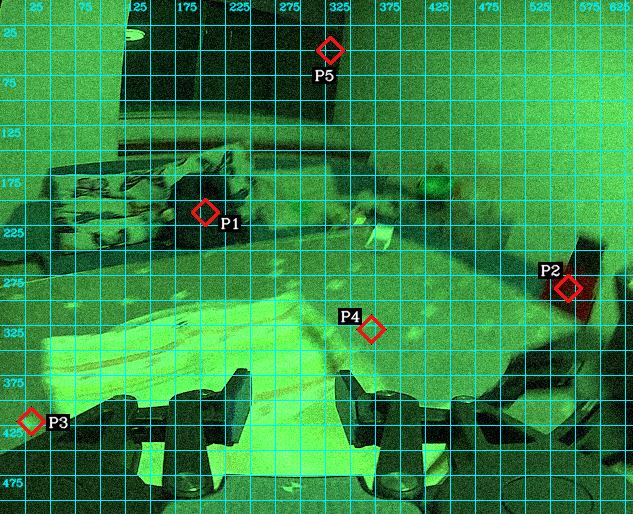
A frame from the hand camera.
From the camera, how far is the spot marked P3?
0.2 meters.
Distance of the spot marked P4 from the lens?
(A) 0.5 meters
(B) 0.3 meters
A
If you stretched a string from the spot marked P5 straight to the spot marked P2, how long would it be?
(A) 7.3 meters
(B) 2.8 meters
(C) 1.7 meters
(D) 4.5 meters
B
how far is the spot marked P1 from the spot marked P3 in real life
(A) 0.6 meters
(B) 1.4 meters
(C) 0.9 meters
B
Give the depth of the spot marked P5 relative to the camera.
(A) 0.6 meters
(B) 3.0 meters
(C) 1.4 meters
B
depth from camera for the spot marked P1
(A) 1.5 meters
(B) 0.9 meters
A
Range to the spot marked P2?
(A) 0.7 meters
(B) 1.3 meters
B
